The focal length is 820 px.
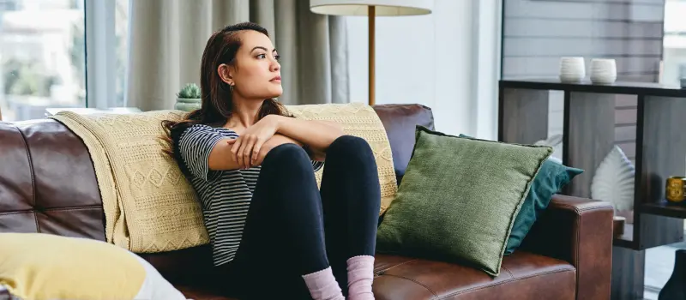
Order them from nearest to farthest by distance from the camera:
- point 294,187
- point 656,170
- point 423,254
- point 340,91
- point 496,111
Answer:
point 294,187, point 423,254, point 656,170, point 340,91, point 496,111

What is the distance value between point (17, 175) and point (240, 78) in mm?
623

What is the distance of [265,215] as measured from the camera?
1.87m

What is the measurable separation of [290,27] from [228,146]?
146cm

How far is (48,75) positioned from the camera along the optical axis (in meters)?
3.17

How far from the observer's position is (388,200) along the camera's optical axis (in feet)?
8.21

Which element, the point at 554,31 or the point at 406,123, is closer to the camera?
the point at 406,123

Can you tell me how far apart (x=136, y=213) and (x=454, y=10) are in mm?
2521

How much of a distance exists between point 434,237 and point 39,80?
1.76m

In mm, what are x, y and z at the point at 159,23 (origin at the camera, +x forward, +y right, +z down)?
(3008, -677, -466)

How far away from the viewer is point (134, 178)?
2.06 metres

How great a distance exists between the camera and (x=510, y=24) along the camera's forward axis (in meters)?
4.22

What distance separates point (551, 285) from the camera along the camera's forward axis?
226 cm

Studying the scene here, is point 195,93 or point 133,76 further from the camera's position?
point 133,76

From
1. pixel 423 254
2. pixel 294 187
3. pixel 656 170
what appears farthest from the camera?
pixel 656 170

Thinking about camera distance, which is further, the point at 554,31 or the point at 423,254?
the point at 554,31

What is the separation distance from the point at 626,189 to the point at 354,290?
1.56 meters

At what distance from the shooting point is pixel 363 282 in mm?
1913

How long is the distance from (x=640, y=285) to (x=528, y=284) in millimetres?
1243

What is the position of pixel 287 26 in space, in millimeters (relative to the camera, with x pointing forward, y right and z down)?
(3361, -227, -510)

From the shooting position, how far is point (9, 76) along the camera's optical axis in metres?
3.07

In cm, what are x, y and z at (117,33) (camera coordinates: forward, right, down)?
(324, -90, -46)

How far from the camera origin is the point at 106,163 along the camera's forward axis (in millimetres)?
2047
